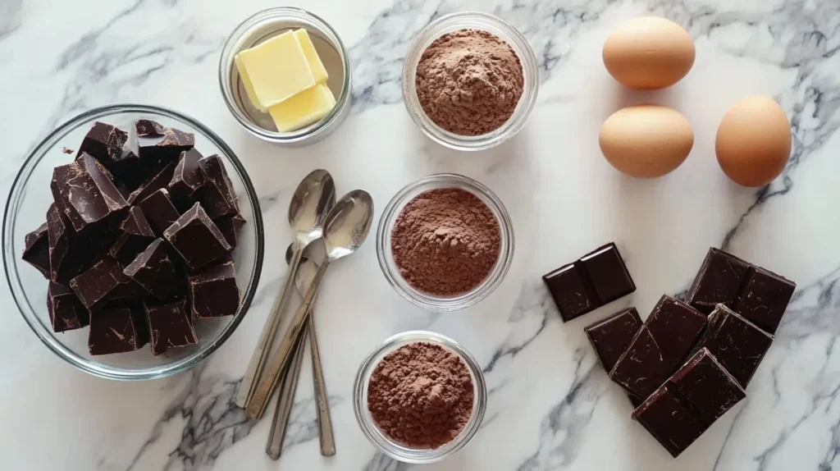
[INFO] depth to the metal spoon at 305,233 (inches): 22.7
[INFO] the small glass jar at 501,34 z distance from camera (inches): 22.4
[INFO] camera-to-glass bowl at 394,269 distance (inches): 22.2
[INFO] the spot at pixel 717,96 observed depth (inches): 23.1
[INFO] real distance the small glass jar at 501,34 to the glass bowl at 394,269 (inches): 6.1
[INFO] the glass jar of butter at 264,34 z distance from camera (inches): 22.6
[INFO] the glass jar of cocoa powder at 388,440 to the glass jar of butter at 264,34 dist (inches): 10.0
